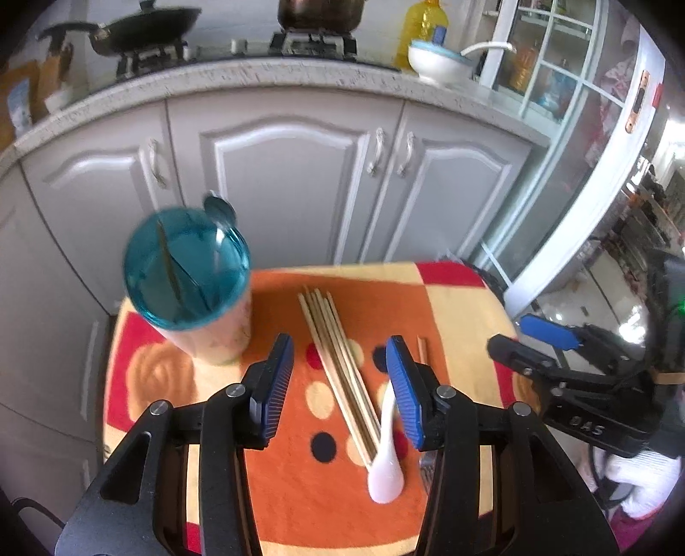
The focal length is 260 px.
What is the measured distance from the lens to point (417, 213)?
0.667 m

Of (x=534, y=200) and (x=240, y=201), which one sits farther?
(x=534, y=200)

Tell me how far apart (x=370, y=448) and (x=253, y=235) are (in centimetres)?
52.0

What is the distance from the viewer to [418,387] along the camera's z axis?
0.266 ft

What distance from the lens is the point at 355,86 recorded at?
35.6 cm

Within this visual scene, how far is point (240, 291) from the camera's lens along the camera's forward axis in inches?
8.01

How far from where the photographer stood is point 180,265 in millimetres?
236

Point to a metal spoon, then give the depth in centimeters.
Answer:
(221, 212), 21.7 centimeters

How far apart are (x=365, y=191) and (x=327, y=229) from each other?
0.135 m

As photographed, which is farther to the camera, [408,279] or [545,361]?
[408,279]

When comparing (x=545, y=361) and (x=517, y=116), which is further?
(x=517, y=116)

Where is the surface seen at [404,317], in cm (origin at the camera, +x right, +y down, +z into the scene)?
(8.9, 5.2, 34.9)

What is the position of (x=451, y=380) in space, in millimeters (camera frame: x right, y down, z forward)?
(144, 129, 298)

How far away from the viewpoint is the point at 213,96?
32.6 centimetres

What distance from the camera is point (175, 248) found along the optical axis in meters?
0.230

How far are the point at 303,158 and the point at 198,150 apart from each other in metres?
0.207

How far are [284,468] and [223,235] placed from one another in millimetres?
241

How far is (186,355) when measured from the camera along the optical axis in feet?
0.878
